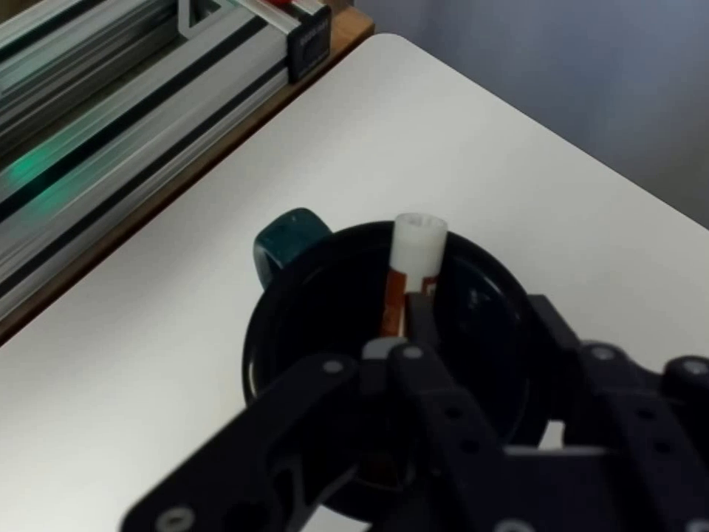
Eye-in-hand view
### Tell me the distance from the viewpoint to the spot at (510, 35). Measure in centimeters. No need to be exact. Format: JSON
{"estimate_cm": 103}

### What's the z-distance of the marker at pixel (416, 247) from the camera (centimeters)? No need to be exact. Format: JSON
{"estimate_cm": 18}

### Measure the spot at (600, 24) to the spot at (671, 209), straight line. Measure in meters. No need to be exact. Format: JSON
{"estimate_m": 0.72}

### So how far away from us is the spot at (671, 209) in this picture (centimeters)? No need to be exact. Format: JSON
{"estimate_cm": 33}

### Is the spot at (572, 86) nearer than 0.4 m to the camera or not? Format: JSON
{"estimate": false}

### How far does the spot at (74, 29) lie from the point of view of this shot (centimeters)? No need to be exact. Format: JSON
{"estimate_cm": 30}

